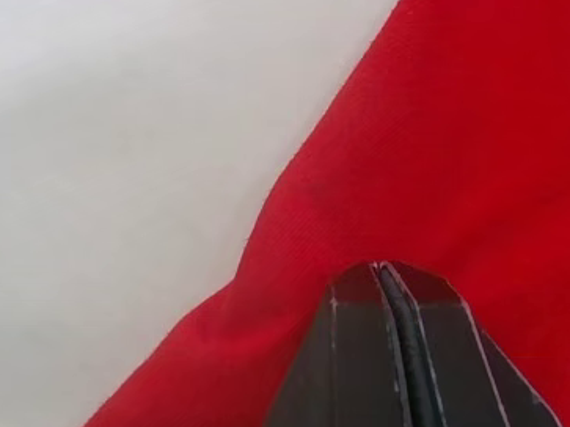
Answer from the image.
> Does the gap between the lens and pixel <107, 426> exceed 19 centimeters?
no
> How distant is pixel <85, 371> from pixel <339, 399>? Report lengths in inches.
They're about 2.2 inches apart.
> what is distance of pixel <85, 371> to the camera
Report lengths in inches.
Estimated at 4.0 inches.
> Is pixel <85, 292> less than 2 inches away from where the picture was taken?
no
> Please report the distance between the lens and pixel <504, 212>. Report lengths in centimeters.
Close to 9.5 centimeters.
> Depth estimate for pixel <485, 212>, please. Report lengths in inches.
The depth is 3.7 inches.
